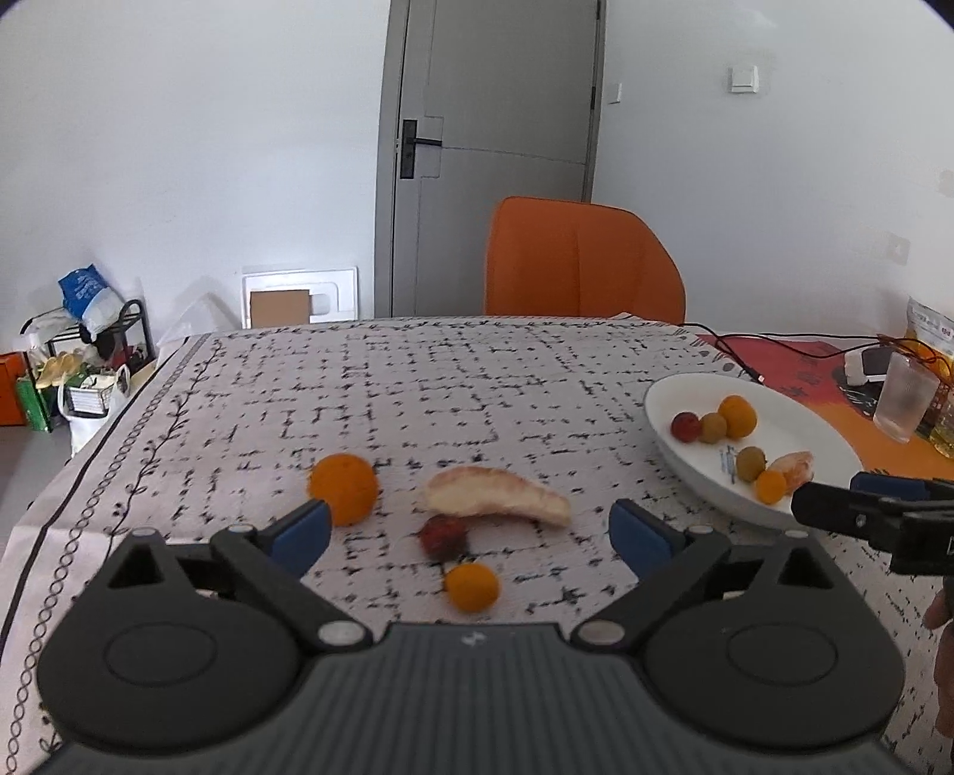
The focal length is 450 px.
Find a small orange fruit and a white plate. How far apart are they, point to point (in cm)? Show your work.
Small orange fruit: at (343, 480), depth ~ 23.3 cm
White plate: at (786, 428), depth ~ 33.7 cm
Difference in the image plane ~ 36.3 cm
Depth difference = 33.7 - 23.3 = 10.4 cm
Distance = sqrt(difference in the image plane**2 + depth difference**2) = sqrt(36.3**2 + 10.4**2) = 37.8 cm
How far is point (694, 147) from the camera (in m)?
1.080
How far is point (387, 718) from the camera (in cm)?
4.2
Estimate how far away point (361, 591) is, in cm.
20.3
